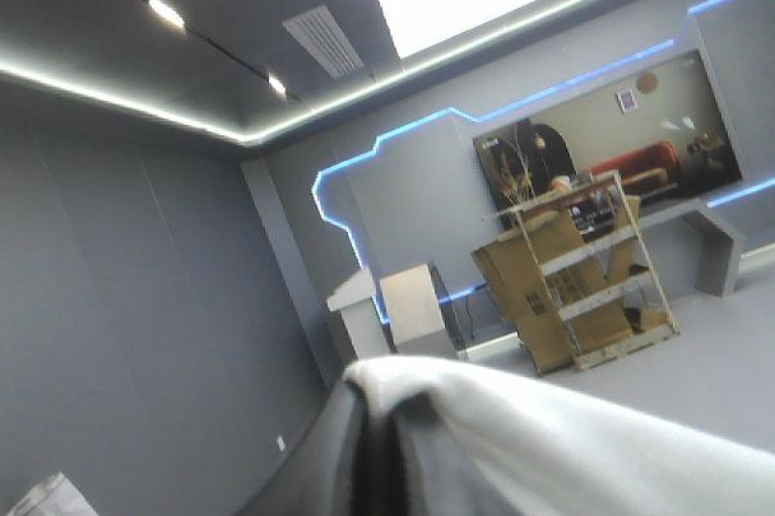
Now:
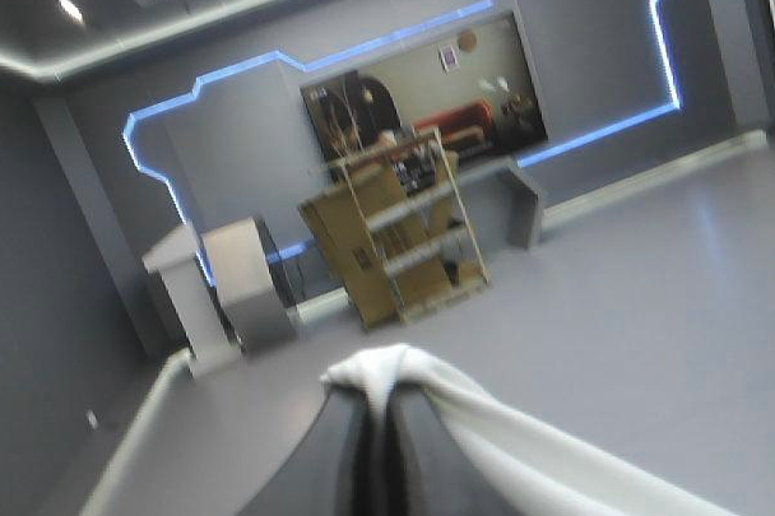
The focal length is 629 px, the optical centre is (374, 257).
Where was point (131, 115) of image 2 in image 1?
[319, 172]
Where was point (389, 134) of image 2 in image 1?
[564, 179]
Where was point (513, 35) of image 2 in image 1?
[698, 72]
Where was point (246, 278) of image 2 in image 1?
[419, 319]
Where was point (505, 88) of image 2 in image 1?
[691, 127]
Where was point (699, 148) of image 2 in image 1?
out of view
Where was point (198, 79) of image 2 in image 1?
[378, 137]
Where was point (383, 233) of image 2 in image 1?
[558, 279]
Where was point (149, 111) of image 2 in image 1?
[335, 167]
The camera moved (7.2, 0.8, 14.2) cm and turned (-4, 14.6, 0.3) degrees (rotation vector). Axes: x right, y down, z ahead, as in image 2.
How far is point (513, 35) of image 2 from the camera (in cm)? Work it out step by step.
In image 1: (698, 72)
Lens distortion: small
Without the rotation = (698, 72) rotated by (4, -14.6, -0.3) degrees = (519, 41)
Parallax in x = 519 - 513 = 6 px, too small to triangulate
Depth by eye: about 544.3 cm
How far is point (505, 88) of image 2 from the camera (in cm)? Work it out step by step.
In image 1: (691, 127)
Lens distortion: small
Without the rotation = (691, 127) rotated by (4, -14.6, -0.3) degrees = (512, 93)
Parallax in x = 512 - 505 = 7 px, too small to triangulate
Depth by eye: about 550.1 cm
